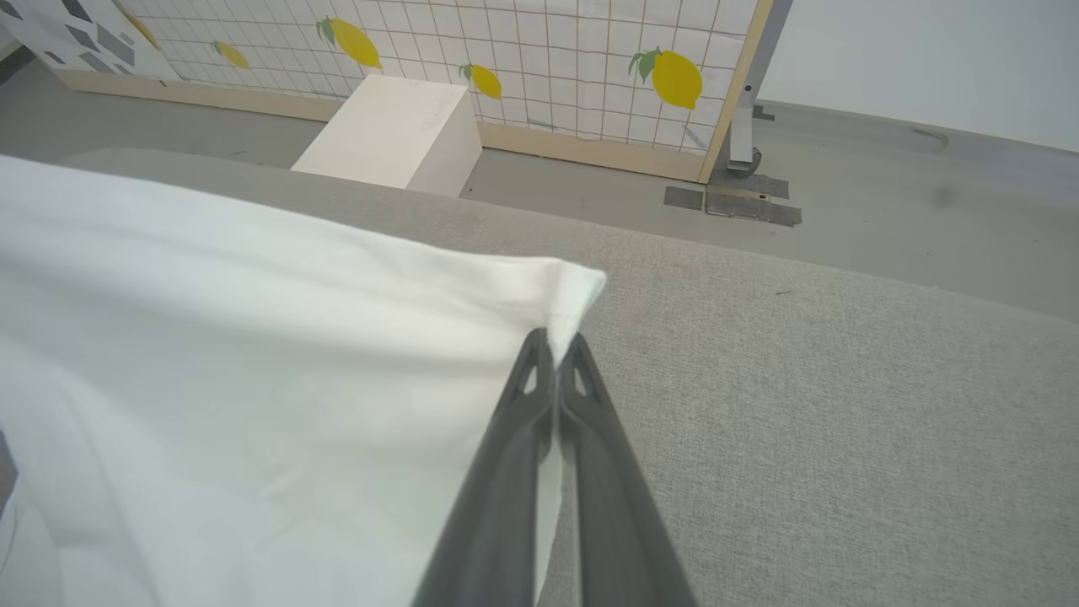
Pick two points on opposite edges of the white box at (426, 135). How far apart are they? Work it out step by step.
True size ≈ 29.0 cm
Edges: (329, 120), (482, 145)
Size in pixels = √((482 - 329)² + (145 - 120)²) = 155 px
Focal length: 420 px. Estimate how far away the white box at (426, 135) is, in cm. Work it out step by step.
Distance = focal length · true size / size in pixels = 420 · 29.0 / 155 = 78.6 cm
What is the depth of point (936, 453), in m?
0.223
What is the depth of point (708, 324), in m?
0.273
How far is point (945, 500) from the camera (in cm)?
21.0
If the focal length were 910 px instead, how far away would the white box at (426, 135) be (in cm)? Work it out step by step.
Distance = focal length · true size / size in pixels = 910 · 29.0 / 155 = 170.3 cm
